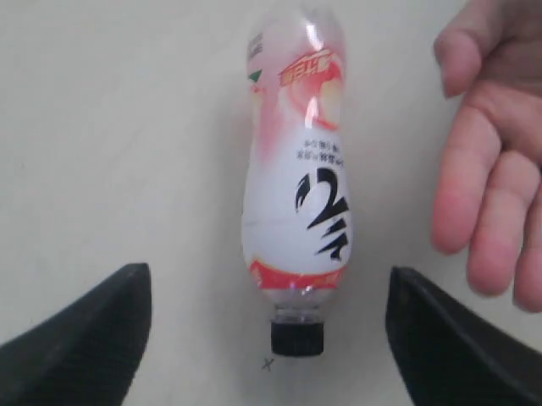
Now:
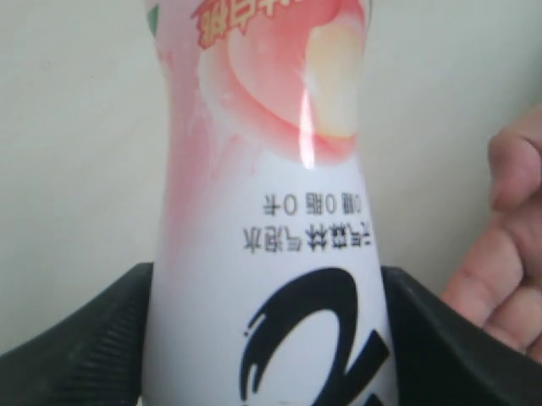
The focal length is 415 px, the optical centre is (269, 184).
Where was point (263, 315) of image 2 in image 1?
moved
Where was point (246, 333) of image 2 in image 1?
moved
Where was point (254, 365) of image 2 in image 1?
on the gripper
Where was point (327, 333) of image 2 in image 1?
moved
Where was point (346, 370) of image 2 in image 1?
on the gripper
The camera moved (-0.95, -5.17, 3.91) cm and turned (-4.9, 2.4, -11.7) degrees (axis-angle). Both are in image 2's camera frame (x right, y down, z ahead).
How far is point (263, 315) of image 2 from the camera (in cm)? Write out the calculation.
Match in image 1: it moved, so can't triangulate
Depth by eye ~ 7.8 cm
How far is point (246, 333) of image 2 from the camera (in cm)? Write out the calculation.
Match in image 1: it moved, so can't triangulate
Depth by eye ~ 7.8 cm
